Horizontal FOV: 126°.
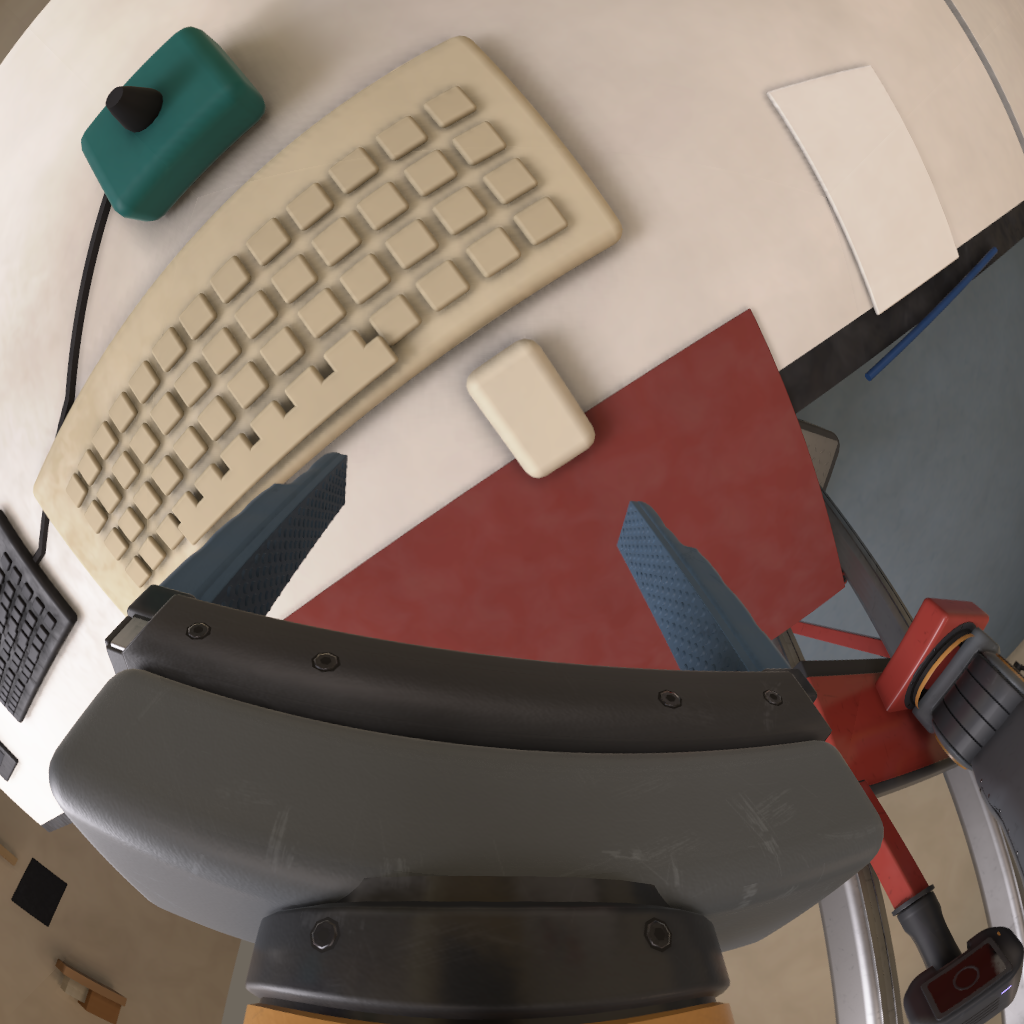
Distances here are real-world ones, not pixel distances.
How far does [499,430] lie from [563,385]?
64mm

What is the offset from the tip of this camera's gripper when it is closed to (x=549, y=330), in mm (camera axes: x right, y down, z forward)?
(43, -147, 161)

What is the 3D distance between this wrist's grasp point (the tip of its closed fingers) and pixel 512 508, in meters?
0.219

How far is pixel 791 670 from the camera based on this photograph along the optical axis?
0.331 feet

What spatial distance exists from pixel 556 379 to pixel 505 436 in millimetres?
63

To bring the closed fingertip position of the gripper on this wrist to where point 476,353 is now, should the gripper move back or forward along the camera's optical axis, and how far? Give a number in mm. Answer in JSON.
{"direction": "forward", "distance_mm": 166}

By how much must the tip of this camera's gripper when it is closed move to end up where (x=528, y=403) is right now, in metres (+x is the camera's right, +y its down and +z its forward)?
(0.024, -0.082, 0.158)

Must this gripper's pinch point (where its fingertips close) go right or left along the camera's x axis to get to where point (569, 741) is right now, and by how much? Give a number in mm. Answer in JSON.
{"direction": "right", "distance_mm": 20}

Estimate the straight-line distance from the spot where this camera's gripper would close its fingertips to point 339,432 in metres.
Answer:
0.223

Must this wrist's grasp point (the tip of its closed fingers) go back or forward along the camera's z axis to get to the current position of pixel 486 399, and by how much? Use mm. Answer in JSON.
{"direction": "forward", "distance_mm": 156}

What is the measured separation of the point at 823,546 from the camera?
464mm

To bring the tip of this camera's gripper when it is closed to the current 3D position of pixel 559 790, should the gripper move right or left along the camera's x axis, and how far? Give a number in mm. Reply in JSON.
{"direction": "right", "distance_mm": 17}

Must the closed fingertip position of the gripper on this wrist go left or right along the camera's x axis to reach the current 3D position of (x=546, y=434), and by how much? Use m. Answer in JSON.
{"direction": "right", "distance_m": 0.039}

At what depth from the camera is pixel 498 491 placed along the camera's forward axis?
0.419 metres

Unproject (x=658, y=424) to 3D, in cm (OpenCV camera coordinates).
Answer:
(13.2, -7.9, 40.1)

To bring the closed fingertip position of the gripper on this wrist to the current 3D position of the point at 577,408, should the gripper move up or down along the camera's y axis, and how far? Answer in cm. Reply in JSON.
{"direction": "up", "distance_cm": 8.1}

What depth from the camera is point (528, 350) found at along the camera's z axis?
351 millimetres

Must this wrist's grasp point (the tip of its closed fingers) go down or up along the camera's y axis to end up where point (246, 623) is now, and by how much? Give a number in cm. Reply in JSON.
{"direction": "down", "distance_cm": 2.4}

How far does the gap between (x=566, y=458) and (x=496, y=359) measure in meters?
0.101

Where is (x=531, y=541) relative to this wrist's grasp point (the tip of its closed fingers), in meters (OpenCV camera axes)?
(0.030, 0.033, 0.233)
